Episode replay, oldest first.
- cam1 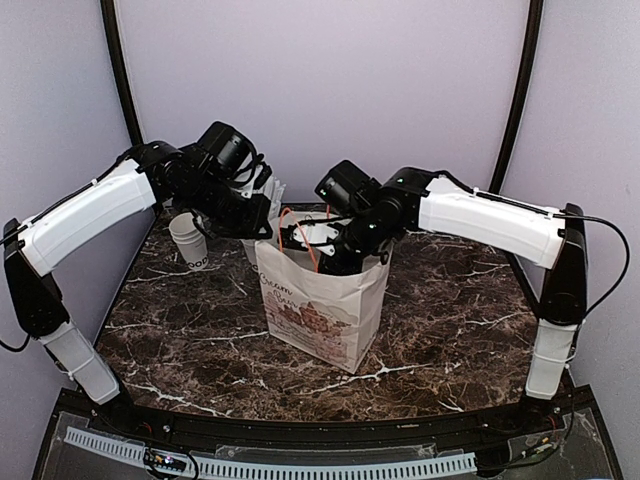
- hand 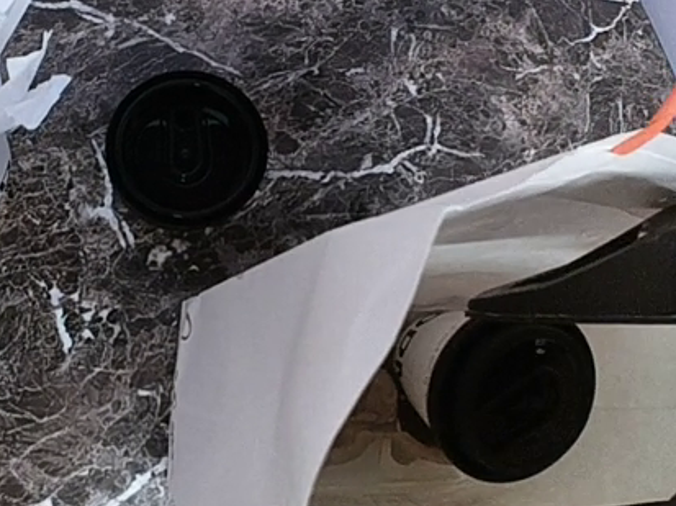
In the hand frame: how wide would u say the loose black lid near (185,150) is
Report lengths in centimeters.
The width across the loose black lid near (185,150) works out to 9.0 cm.

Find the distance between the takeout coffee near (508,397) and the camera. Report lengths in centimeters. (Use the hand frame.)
The image puts the takeout coffee near (508,397) at a depth of 23.0 cm.

